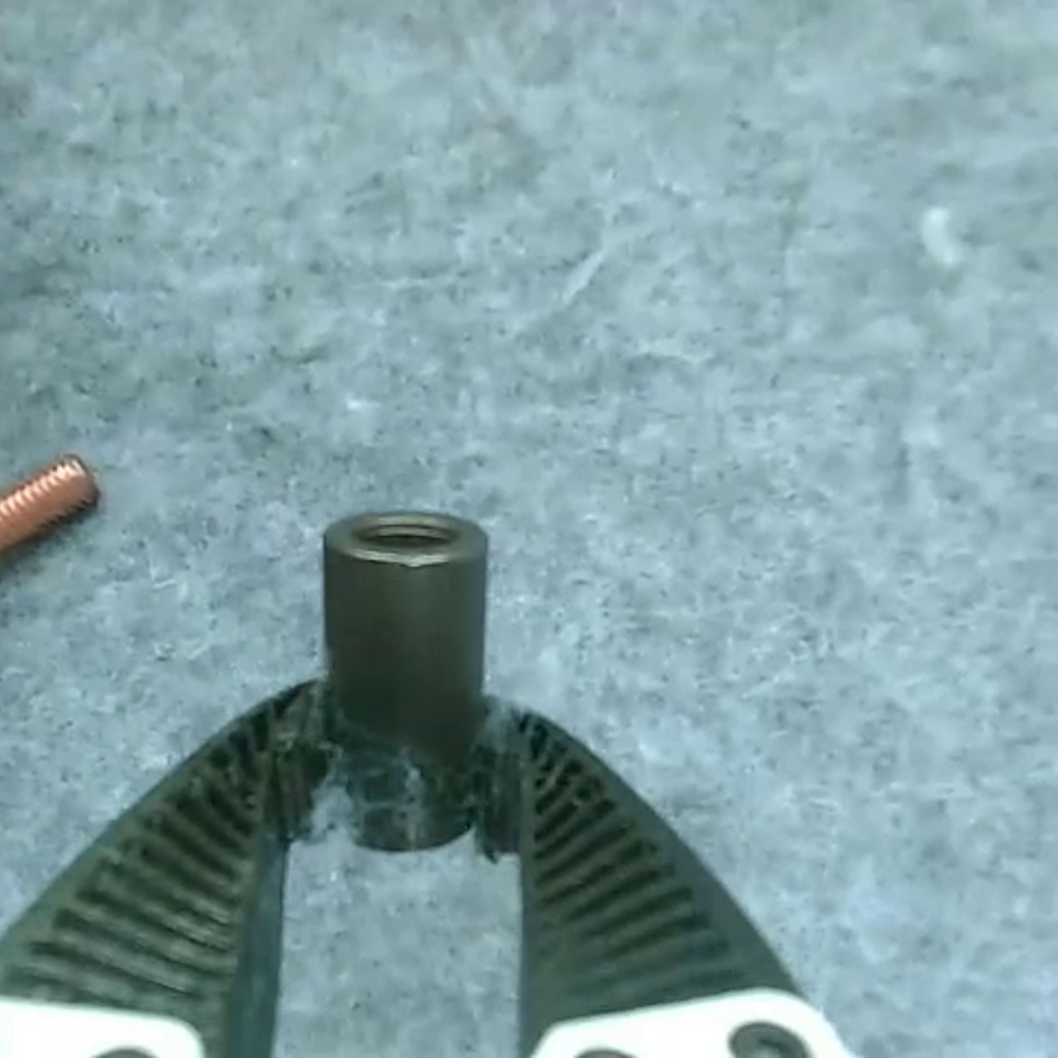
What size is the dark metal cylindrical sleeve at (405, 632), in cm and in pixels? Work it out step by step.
Actual span ~ 3.8 cm
Endpoints: (405, 514), (405, 847)
Span in the image = 847 - 514 = 333 px
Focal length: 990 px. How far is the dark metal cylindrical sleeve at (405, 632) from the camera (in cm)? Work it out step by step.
Distance from the camera = focal length * actual span / span in the image = 990 * 3.8 / 333 = 11.3 cm
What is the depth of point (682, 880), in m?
0.093
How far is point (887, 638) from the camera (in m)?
0.148
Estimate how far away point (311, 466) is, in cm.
16.4
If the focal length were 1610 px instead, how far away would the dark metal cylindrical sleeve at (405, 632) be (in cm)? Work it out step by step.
Distance from the camera = focal length * actual span / span in the image = 1610 * 3.8 / 333 = 18.4 cm
